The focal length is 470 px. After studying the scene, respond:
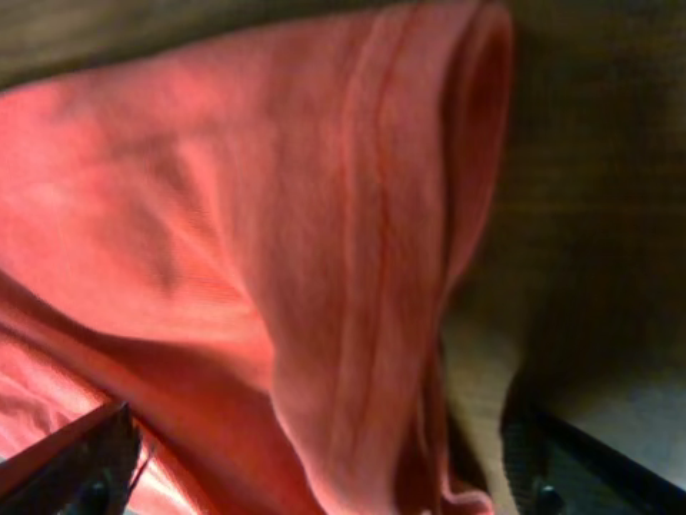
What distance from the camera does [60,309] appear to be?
0.500ft

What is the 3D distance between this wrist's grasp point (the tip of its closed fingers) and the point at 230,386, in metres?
0.044

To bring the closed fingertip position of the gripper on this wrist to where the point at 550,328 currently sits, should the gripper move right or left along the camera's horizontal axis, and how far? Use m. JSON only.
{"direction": "right", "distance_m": 0.044}

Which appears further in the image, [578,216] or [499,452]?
[499,452]

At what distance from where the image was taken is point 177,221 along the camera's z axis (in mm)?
116

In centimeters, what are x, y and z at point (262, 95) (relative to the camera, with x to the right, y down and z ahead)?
(-1.6, -3.2, 9.2)

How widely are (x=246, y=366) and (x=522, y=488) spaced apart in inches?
2.82

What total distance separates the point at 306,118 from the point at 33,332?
13.5 cm

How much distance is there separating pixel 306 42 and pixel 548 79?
0.140 feet

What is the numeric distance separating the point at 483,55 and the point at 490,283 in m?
0.042

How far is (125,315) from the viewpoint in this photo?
0.136 metres

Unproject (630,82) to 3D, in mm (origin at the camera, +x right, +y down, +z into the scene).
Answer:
(43, -26, 71)

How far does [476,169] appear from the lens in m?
0.082

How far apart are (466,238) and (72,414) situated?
0.144m

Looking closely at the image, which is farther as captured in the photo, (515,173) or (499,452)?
(499,452)

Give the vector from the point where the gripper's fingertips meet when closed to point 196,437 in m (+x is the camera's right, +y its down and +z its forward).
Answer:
(-0.038, 0.017, 0.037)

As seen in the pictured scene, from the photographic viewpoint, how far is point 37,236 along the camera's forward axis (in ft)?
0.489

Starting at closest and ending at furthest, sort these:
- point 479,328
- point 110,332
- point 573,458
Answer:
point 573,458, point 479,328, point 110,332

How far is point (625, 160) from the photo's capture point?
2.94 inches

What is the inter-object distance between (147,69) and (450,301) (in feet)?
0.297

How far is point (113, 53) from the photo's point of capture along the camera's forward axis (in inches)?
4.74

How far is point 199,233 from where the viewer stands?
113 mm

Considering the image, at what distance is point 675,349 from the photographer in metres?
0.080

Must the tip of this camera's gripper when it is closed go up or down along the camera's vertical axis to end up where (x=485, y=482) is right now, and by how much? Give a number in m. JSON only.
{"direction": "down", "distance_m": 0.017}

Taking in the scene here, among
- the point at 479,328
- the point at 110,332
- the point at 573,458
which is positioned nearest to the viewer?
the point at 573,458

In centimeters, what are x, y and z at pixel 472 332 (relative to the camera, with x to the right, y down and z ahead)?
(2.7, 1.6, 9.7)
